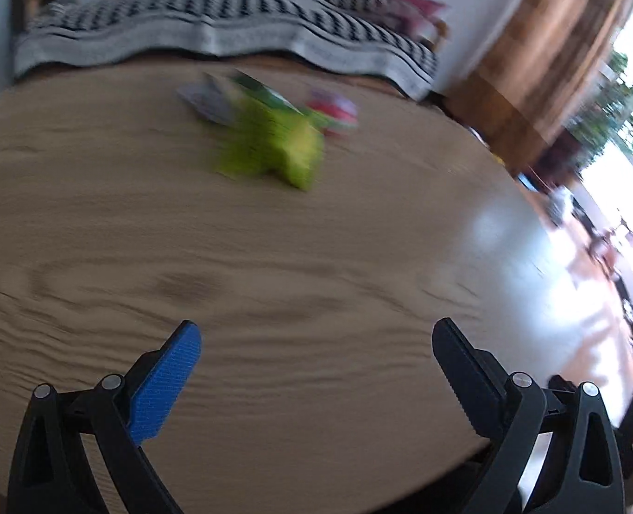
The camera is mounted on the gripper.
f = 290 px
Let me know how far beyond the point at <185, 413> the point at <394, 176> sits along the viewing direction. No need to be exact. Close to 0.18 m.
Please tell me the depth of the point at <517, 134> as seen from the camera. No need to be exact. I'd estimate 1.49 m.
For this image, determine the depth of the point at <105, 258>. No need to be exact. 0.16 m, roughly.
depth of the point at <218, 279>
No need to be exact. The point at <218, 279> sits about 0.18 m away.
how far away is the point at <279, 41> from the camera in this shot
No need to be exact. The point at <279, 41> sits about 0.71 m away.
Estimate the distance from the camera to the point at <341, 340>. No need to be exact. Around 0.18 m.
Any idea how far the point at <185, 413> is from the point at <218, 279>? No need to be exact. The distance is about 0.09 m.
